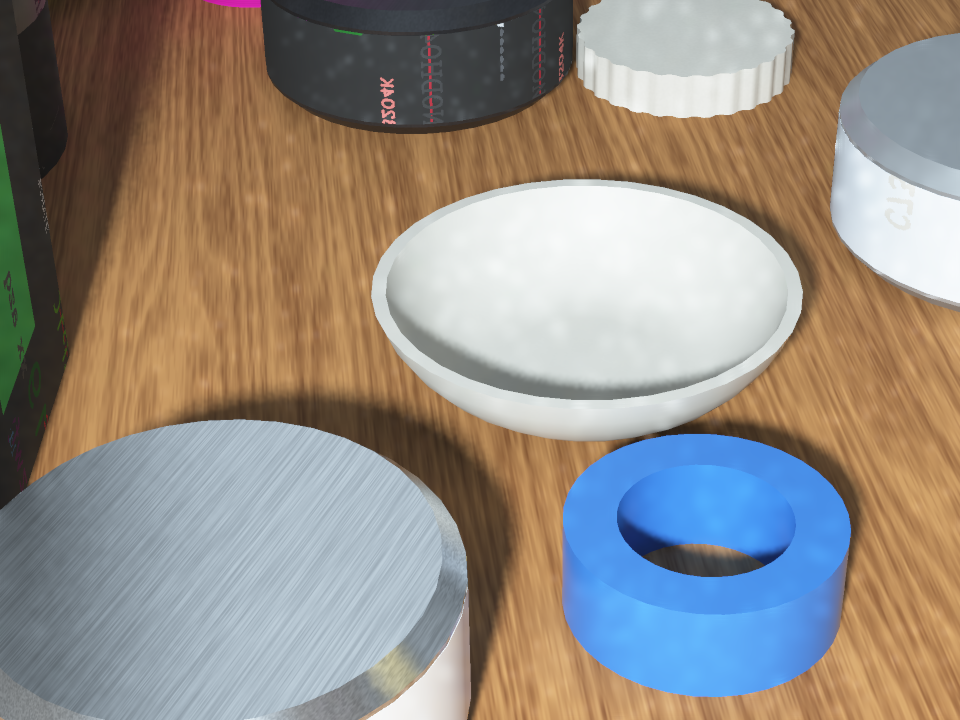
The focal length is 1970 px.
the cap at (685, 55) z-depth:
0.526 meters
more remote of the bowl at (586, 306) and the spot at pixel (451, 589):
the bowl at (586, 306)
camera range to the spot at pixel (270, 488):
0.337 meters
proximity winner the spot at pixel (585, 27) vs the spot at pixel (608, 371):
the spot at pixel (608, 371)
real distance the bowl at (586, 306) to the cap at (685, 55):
0.115 meters
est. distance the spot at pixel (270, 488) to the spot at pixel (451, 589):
0.040 meters
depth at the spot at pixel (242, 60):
0.556 meters
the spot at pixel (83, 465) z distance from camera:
0.343 meters
